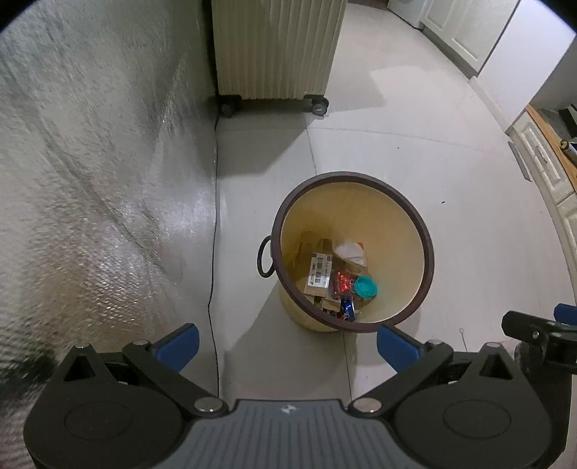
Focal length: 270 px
Do you think the surface at x=95, y=268 or the teal cap located at x=365, y=287 is closer to the camera?
=> the surface at x=95, y=268
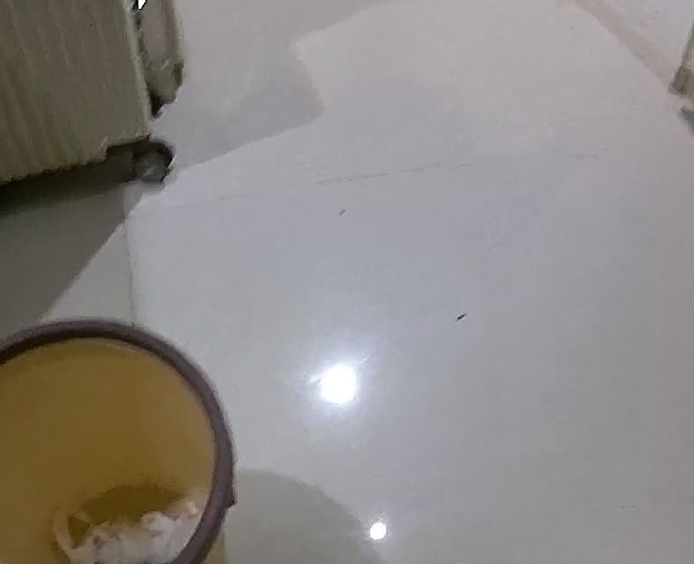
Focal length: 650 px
Do you think the surface at x=389, y=141 or the surface at x=644, y=300 is closer to the camera?
=> the surface at x=644, y=300
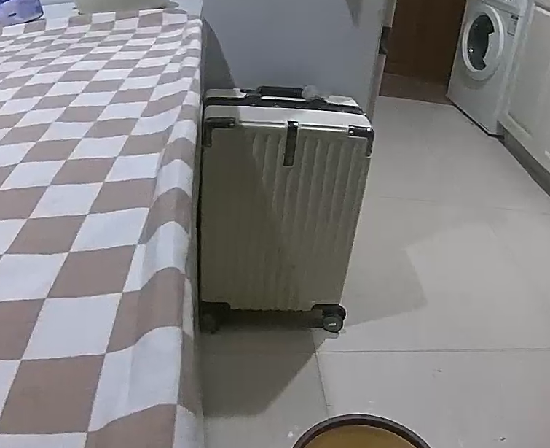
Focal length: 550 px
Do you think the surface at x=264, y=21 or the surface at x=150, y=171 is closer to the camera?
=> the surface at x=150, y=171
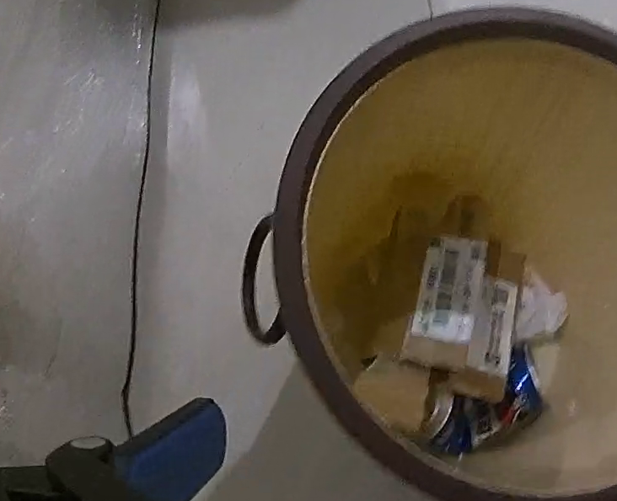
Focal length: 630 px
Do you think the surface at x=307, y=301 or the crumpled white paper located at x=540, y=310 is closer to the camera?
=> the surface at x=307, y=301
